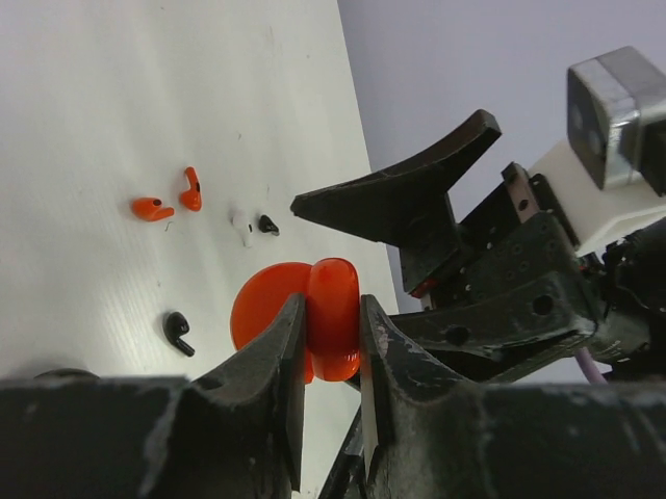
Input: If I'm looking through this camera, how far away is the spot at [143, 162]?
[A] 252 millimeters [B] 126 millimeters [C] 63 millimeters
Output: [A] 252 millimeters
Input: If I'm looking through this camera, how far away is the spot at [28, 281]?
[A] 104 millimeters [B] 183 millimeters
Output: [B] 183 millimeters
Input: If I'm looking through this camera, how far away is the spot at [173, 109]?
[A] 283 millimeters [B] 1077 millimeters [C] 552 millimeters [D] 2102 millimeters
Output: [A] 283 millimeters
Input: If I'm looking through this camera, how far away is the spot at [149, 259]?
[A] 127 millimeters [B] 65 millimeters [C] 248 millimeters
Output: [C] 248 millimeters
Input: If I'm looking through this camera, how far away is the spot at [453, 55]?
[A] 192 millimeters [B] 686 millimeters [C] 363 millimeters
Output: [B] 686 millimeters
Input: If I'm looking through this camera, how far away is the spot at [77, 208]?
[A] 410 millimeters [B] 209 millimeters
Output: [B] 209 millimeters
